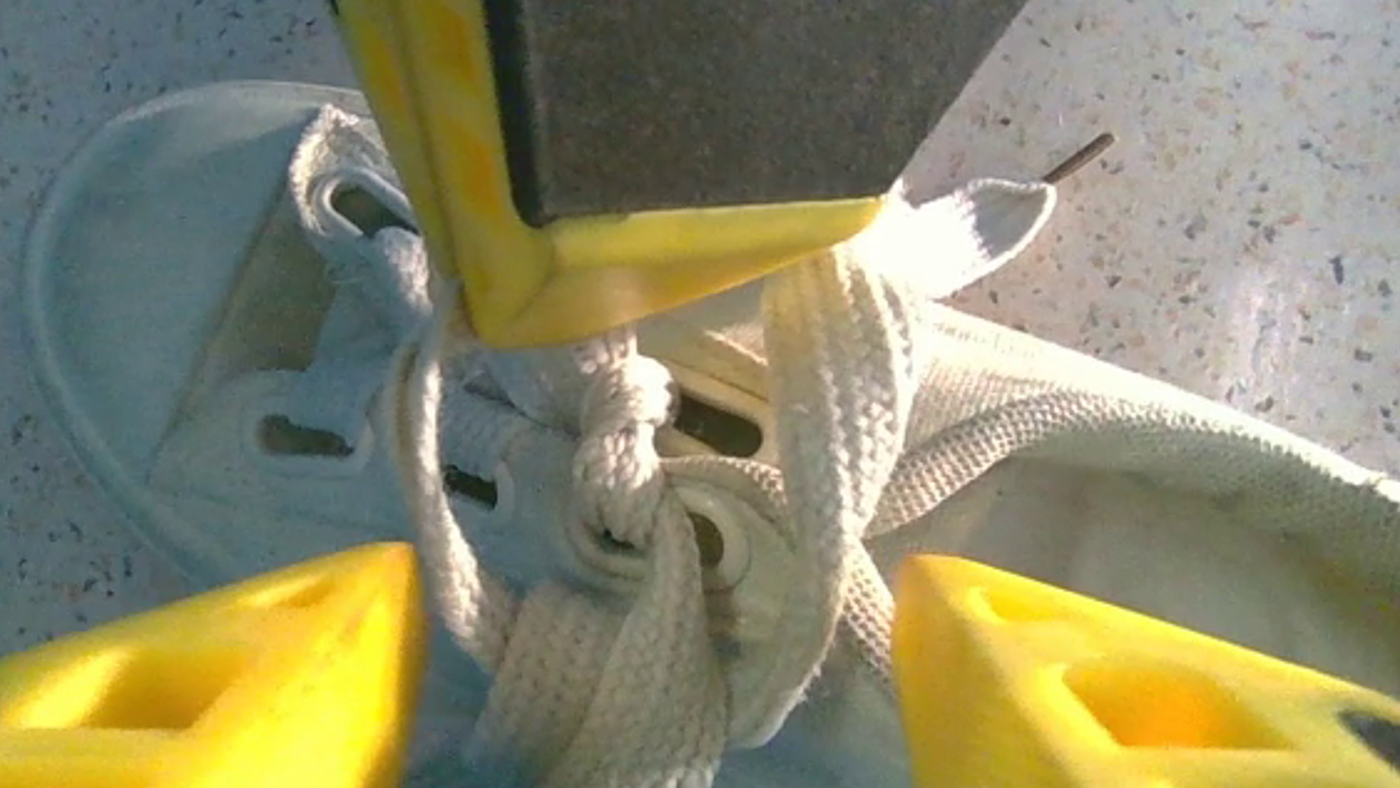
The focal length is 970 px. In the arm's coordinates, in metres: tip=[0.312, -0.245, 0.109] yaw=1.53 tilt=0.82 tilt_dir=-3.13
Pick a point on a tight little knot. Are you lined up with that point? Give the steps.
Tight little knot: pixel (622, 416)
Where the gripper would land, going straight down: (661, 607)
Error right in the picture ~ -0.005 m
Error up in the picture ~ 0.020 m
Picture right, in the arm's axes = (cos(yaw), sin(yaw)) = (cos(1.53), sin(1.53)) = (0.041, 0.999)
Picture up, in the arm's axes = (-sin(yaw), cos(yaw)) = (-0.999, 0.041)
Move = error right * picture right + error up * picture up = -0.005 * (0.041, 0.999) + 0.020 * (-0.999, 0.041) = (-0.020, -0.004) m
Goal = tip + move = (0.312, -0.245) + (-0.020, -0.004) = (0.292, -0.249) m
Distance to move = sqrt((-0.020)**2 + (-0.004)**2) = 0.02040 m
Lined up (within 0.02 m)? 0.02040 >= 0.02, so no
